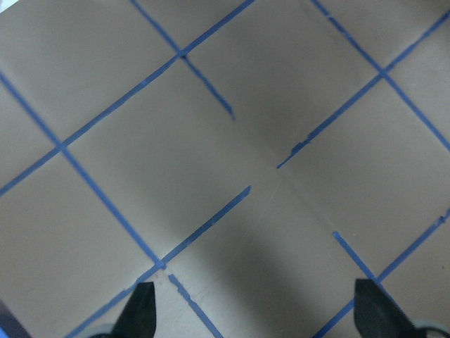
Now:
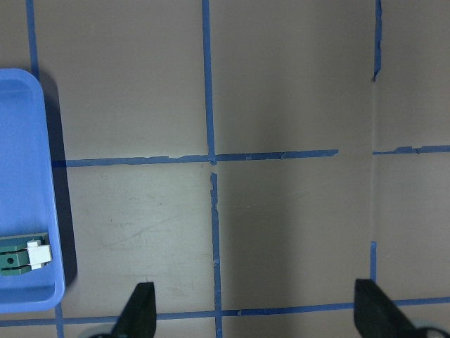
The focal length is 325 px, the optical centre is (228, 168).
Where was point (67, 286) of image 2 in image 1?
out of view
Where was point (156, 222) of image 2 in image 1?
hidden
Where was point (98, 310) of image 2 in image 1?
out of view
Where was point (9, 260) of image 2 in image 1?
out of view
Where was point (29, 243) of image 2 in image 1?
out of view
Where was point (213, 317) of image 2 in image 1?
out of view
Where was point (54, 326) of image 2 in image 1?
out of view
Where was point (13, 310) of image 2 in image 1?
out of view
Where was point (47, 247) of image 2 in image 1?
out of view
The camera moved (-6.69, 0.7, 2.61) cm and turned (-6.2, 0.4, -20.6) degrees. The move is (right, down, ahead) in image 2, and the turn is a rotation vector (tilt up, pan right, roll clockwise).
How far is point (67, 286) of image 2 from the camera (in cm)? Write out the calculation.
Match in image 1: out of view, so can't triangulate
Depth by eye ≈ 48.9 cm
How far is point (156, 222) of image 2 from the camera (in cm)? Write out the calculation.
Match in image 1: hidden, so can't triangulate
Depth by eye ≈ 48.3 cm
